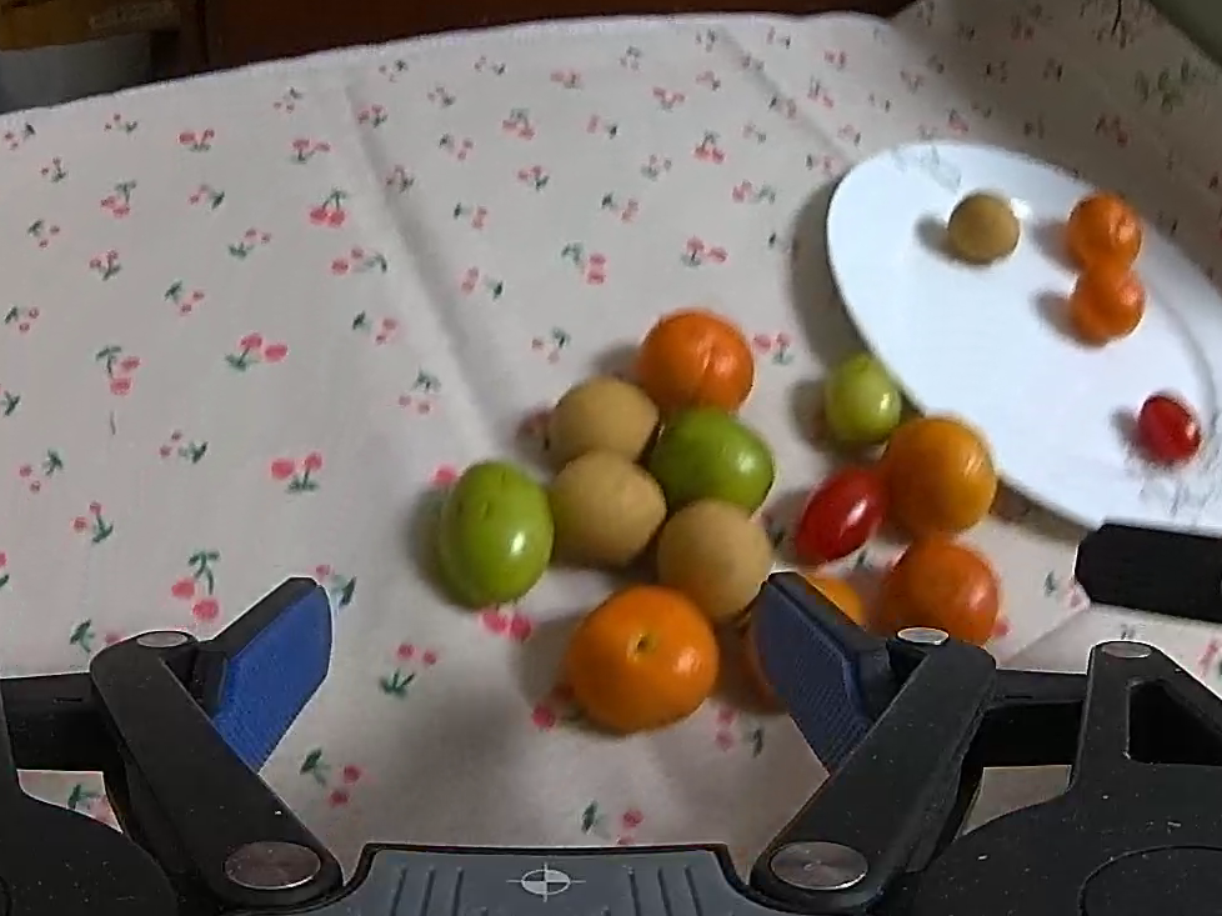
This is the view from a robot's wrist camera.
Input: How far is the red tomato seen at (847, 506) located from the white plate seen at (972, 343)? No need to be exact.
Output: ~109 mm
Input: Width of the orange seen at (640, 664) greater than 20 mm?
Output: yes
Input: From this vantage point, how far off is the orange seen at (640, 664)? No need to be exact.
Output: ~191 mm
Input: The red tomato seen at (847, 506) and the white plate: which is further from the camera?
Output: the white plate
